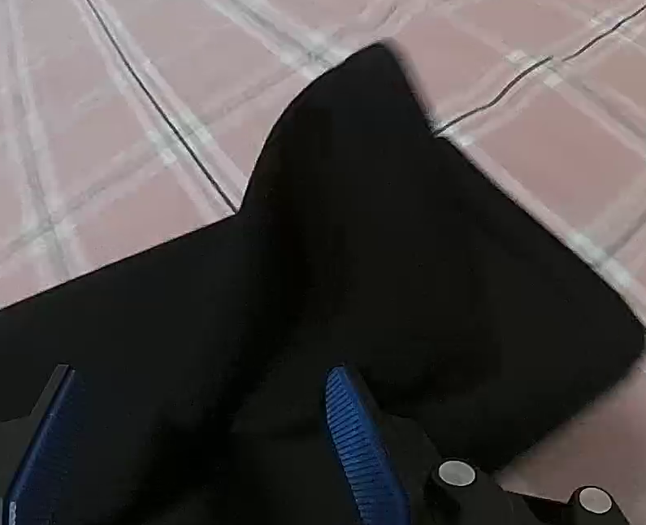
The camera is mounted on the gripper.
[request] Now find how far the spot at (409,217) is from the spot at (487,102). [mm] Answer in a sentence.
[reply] I get 80 mm.
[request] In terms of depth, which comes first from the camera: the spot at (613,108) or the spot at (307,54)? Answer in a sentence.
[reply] The closer one is the spot at (613,108).
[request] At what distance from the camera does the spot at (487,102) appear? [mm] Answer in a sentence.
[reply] The depth is 221 mm.
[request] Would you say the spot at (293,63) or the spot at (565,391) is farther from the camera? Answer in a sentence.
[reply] The spot at (293,63) is more distant.
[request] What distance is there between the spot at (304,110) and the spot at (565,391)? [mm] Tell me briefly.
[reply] Roughly 157 mm in a straight line.
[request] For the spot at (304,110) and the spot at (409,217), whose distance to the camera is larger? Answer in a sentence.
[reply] The spot at (304,110) is more distant.
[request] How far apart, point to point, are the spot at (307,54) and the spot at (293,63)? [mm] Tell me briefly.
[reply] About 10 mm.
